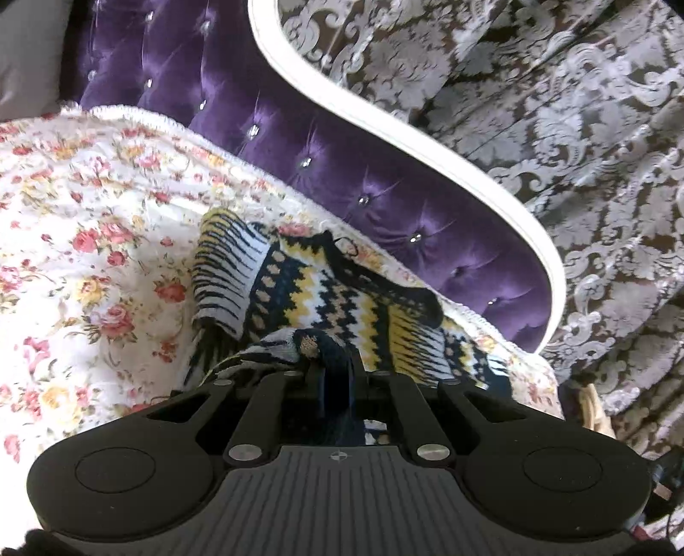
### Is there a floral bedspread in view? Return a boolean.
True

### Find the knitted sweater. Give the pixel, then the depth in m.
(342,299), 0.300 meters

### Which one is less deep in the scene, pixel (454,61) or pixel (140,356)?
Pixel (140,356).

